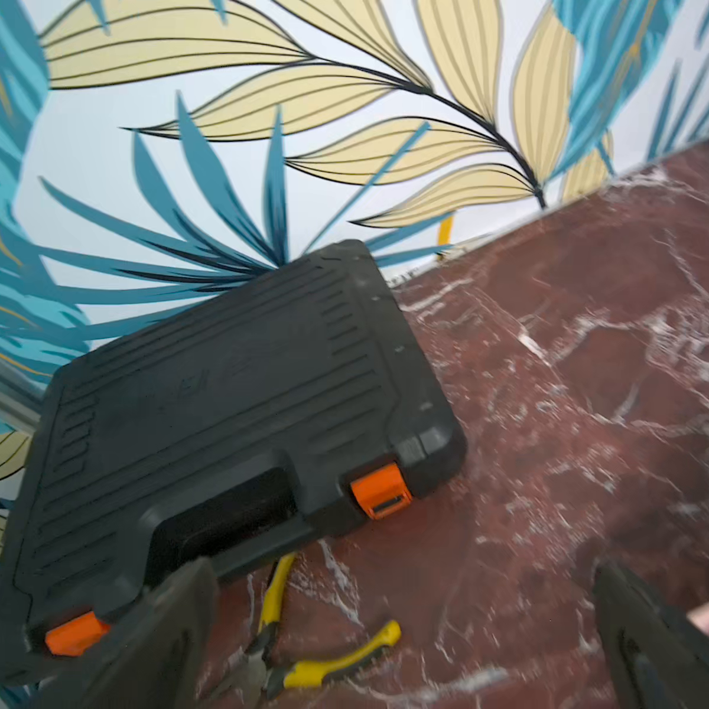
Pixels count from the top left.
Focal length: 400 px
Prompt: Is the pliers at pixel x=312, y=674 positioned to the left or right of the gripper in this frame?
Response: left

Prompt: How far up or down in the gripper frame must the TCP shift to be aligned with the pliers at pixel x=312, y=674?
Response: down: 0.215m

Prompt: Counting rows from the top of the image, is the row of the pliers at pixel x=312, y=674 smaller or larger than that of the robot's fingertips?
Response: larger

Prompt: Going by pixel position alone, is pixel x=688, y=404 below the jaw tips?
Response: no

